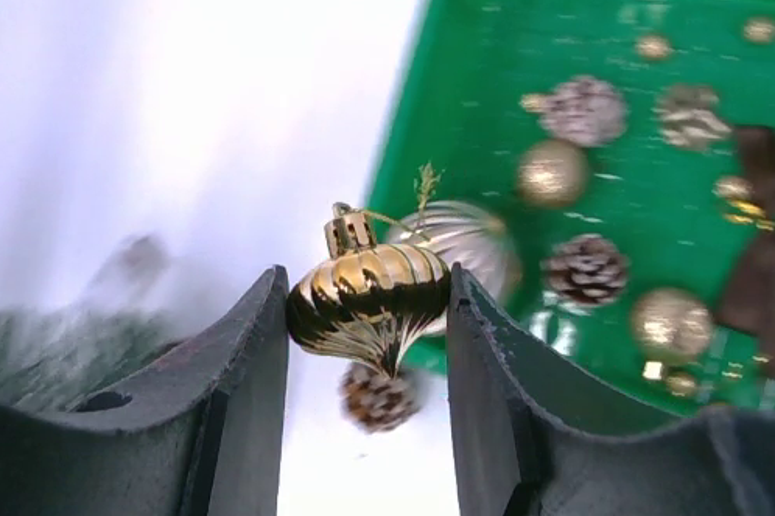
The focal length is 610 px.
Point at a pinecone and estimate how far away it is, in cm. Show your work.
Position in the image: (587, 268)
Endpoints: (561, 245), (615, 299)
Size in the image = √((615 - 561)² + (299 - 245)²) = 76 px
Real size ≈ 3.7 cm
Depth = focal length × real size / size in the image = 610 × 3.7 / 76 = 29.7 cm
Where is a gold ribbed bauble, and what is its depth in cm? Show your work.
Position in the image: (374, 299)
Endpoints: (313, 270), (426, 327)
Size in the image = √((426 - 313)² + (327 - 270)²) = 127 px
Real size ≈ 2.8 cm
Depth = focal length × real size / size in the image = 610 × 2.8 / 127 = 13.4 cm
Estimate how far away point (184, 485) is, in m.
0.055
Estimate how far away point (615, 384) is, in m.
0.319
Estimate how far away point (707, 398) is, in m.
0.295
